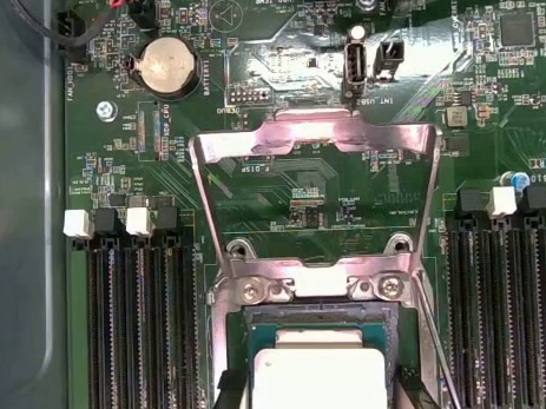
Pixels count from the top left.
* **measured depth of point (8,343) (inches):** 5.6
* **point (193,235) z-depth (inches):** 6.5
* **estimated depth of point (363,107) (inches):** 6.4
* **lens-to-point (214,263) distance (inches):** 6.5
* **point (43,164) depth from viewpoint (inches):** 6.4
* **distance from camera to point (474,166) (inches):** 6.2
